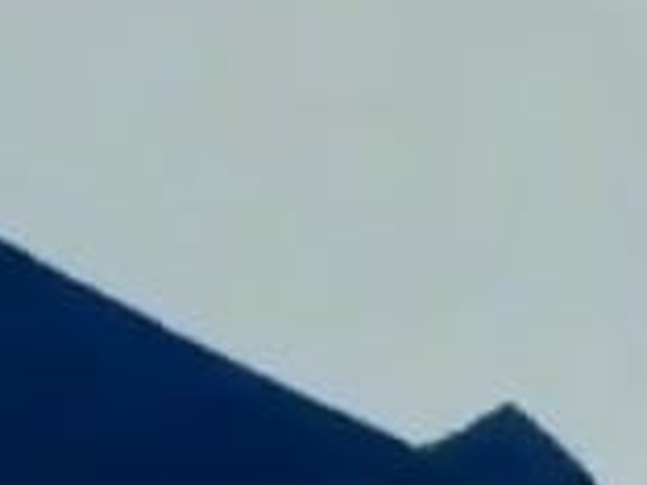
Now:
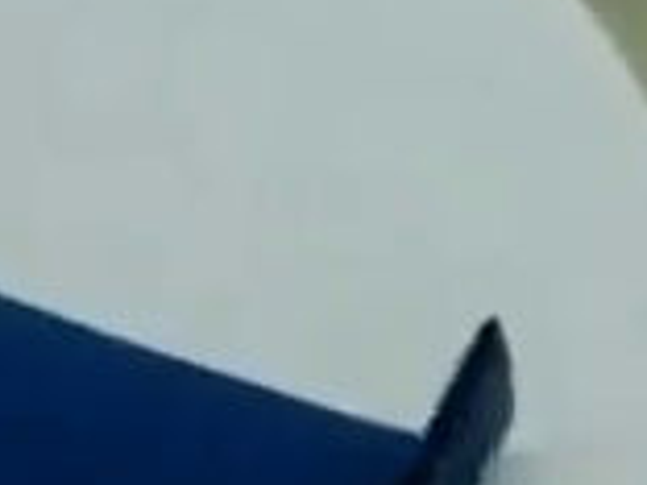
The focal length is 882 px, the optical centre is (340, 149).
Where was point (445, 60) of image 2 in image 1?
[561, 58]
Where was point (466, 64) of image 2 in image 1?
[583, 66]
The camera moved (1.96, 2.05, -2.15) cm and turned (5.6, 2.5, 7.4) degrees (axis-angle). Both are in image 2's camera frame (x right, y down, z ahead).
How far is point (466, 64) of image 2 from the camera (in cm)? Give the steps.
Same point in image 1: (583, 66)
Lens distortion: too large to triangulate
Depth ~ 29.9 cm
